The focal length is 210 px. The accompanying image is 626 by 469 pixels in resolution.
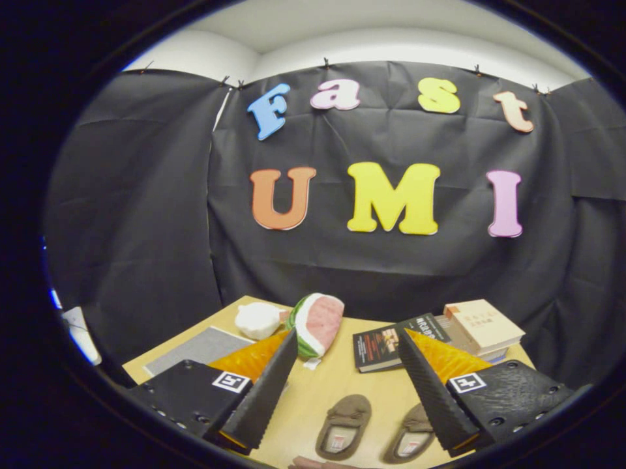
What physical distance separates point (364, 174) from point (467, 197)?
42.7 cm

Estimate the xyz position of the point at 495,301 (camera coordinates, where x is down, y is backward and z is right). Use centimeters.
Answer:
(33.4, -58.4, 74.7)

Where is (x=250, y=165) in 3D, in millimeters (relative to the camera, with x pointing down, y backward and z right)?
(-406, -1018, -342)

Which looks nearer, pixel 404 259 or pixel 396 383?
pixel 396 383

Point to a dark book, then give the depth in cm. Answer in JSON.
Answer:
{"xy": [390, 342], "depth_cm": 46.9}

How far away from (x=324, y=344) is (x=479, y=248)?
2.236 ft

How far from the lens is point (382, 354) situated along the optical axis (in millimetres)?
433

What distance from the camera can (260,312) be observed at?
63.3cm

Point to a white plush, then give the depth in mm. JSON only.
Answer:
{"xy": [258, 320], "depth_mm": 598}

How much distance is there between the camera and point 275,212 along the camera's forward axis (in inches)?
37.86

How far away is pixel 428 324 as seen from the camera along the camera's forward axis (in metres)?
0.46

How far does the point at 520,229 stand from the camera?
525 mm

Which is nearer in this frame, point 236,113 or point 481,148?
point 481,148

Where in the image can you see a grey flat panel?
(201, 348)

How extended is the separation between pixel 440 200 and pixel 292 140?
2.405 ft

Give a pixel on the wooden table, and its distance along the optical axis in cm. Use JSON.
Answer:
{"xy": [325, 391], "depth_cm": 37.0}

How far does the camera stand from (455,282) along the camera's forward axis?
0.66 meters

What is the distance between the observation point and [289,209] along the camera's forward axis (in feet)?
3.06

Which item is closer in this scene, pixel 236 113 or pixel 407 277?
pixel 407 277

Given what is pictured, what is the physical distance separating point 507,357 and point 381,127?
108.6 centimetres

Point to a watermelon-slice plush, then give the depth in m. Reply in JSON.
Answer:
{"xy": [318, 322], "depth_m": 0.546}

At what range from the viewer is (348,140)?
2.643 ft
